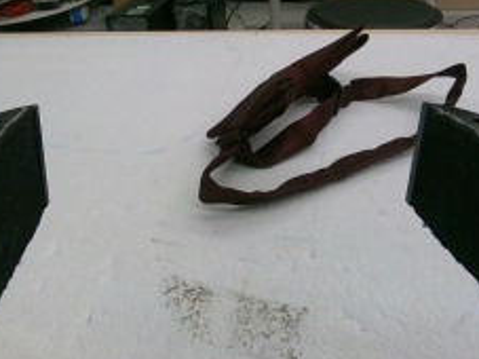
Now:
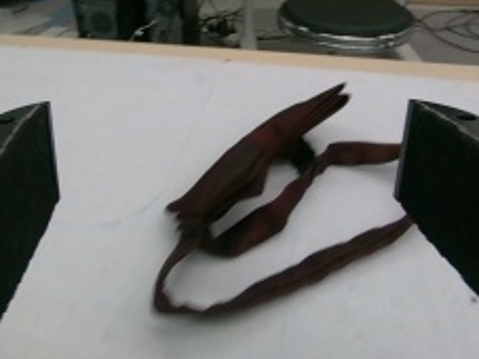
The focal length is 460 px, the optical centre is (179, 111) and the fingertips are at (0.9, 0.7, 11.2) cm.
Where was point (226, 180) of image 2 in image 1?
[261, 103]
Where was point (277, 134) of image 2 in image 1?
[303, 70]
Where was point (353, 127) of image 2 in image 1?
[374, 69]
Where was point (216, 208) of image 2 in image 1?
[251, 121]
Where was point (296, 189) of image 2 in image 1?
[324, 110]
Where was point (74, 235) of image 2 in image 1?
[128, 159]
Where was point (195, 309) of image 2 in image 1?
[239, 192]
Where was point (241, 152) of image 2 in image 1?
[272, 83]
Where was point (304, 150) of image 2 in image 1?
[330, 84]
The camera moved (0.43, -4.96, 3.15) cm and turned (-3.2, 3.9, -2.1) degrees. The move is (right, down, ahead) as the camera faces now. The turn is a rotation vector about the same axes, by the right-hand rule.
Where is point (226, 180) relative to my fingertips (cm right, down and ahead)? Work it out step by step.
Match in image 1: (261, 103)
Lens distortion: small
With the camera's turn undone = (261, 103) rotated by (3.2, -3.9, 2.1) degrees = (230, 80)
Parallax in y = 80 - 180 = -100 px
Pixels from centre = 80 - 111 = -31 px
Depth = (focal length × move down - pixels from centre × move ahead) / parallax = (460 × (-4.96) - (-31) × 3.15) / (-100) = (-2281.6 - (-97.65)) / (-100) = -2183.95 / (-100) = 21.8 cm
Right of the camera = (x - centre x) × depth / focal length = (226 - 179) × 21.8 / 460 = 2.2 cm
Down from the camera = (y - centre y) × depth / focal length = (180 - 111) × 21.8 / 460 = 3.3 cm
Offset = (right, down, depth) - fingertips = (2.2, 3.3, 21.8) - (0.9, 0.7, 11.2) = (1.3, 2.6, 10.6) cm
If I closed now, would that point be between the fingertips? no
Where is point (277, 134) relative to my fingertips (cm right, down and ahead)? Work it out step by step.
Match in image 1: (303, 70)
Lens distortion: small
With the camera's turn undone = (303, 70) rotated by (3.2, -3.9, 2.1) degrees = (272, 49)
Parallax in y = 49 - 134 = -85 px
Pixels from centre = 49 - 111 = -62 px
Depth = (focal length × move down - pixels from centre × move ahead) / parallax = (460 × (-4.96) - (-62) × 3.15) / (-85) = (-2281.6 - (-195.3)) / (-85) = -2086.3 / (-85) = 24.5 cm
Right of the camera = (x - centre x) × depth / focal length = (277 - 179) × 24.5 / 460 = 5.2 cm
Down from the camera = (y - centre y) × depth / focal length = (134 - 111) × 24.5 / 460 = 1.2 cm
Offset = (right, down, depth) - fingertips = (5.2, 1.2, 24.5) - (0.9, 0.7, 11.2) = (4.3, 0.5, 13.3) cm
If I closed now, would that point be between the fingertips? no
